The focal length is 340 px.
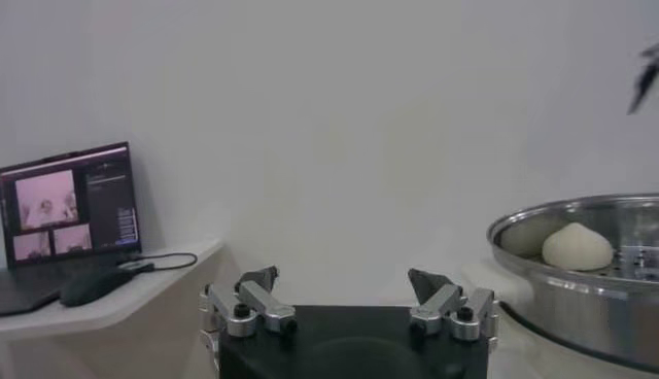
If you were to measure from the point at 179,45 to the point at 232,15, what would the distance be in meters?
0.13

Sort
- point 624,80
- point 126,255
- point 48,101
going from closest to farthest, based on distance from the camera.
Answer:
point 624,80 < point 126,255 < point 48,101

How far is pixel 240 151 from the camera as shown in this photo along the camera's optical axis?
738 mm

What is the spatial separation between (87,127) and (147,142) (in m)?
0.16

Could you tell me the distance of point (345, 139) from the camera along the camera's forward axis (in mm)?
709

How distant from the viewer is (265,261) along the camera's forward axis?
2.487ft

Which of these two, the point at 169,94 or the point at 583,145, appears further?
the point at 169,94

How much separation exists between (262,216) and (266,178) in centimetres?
8.5

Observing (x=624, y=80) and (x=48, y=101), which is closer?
(x=624, y=80)

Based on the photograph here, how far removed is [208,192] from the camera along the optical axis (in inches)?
29.76

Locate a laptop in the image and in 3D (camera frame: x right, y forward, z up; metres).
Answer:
(67, 206), at (-0.595, 0.757, -0.035)

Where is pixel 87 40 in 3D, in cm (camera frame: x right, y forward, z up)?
(-55.1, 75.6, 33.9)

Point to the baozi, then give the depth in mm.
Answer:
(577, 248), 438 mm

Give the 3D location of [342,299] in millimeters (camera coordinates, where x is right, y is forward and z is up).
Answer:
(25, 746, -238)

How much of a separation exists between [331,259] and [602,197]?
488 millimetres

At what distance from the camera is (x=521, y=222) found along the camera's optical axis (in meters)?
0.48

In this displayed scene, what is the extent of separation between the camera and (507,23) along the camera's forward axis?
64.2 cm

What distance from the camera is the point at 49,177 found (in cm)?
76.3

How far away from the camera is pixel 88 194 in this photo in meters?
0.75
